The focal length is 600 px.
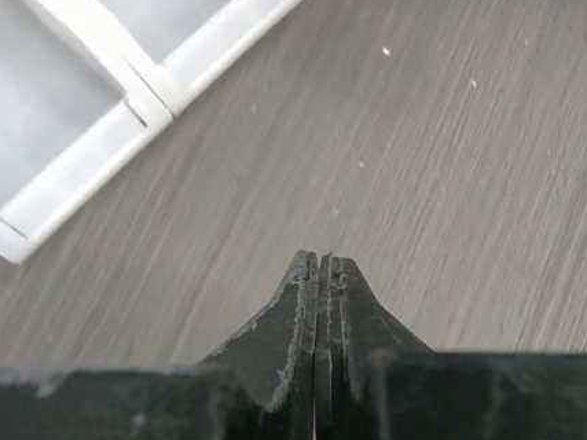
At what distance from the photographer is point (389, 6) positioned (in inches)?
15.64

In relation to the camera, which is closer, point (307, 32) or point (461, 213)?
point (461, 213)

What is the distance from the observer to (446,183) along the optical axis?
372 mm

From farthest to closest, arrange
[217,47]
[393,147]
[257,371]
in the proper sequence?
[393,147]
[217,47]
[257,371]

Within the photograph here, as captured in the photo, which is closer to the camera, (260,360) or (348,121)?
(260,360)

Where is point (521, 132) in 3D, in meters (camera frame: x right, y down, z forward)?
(0.150, -0.057, 0.378)

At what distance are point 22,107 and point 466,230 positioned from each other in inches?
11.49

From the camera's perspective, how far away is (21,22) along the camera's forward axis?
1.312 feet

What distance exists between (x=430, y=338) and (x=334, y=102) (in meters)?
0.161

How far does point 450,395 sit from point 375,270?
1.094 feet

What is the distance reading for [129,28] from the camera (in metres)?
0.395

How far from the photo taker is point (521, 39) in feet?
1.282

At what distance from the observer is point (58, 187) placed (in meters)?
0.337

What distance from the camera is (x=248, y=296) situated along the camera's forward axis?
1.188 feet

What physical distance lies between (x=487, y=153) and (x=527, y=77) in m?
0.062

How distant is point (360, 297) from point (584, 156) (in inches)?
12.69

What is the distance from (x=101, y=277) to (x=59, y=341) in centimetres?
4.3

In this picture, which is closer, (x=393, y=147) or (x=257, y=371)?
(x=257, y=371)

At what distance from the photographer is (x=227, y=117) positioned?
38.4 centimetres

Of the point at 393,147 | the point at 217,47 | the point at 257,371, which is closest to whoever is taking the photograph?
the point at 257,371

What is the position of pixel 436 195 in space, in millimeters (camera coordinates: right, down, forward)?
(91, -15, 371)

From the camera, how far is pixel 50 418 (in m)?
0.033

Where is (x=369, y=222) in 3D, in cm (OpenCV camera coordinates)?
(4.8, 0.1, 36.9)
